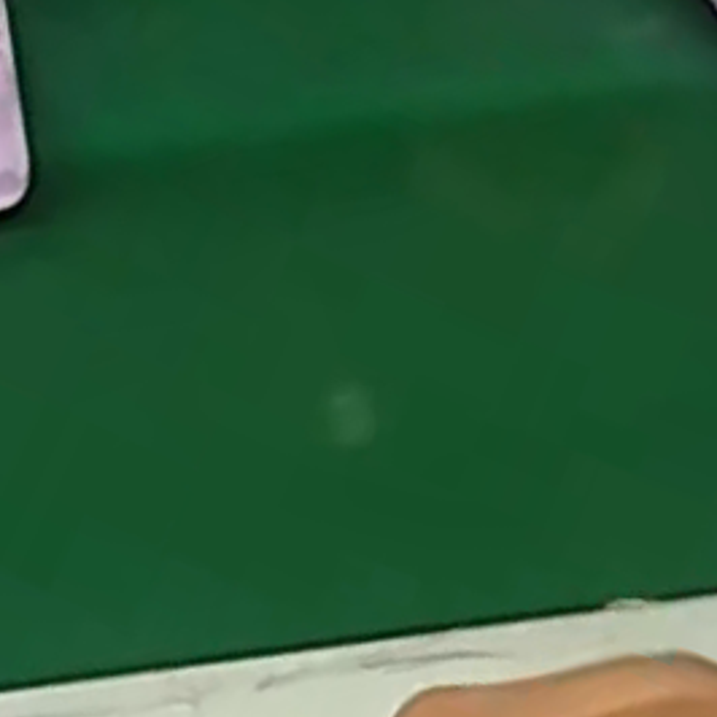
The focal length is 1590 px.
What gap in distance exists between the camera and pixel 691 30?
58.7 centimetres

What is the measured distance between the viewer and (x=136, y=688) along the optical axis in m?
0.424

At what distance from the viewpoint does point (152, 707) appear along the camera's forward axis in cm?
42.0

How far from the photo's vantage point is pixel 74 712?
42.2 centimetres

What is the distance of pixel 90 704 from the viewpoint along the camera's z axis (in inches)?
16.68
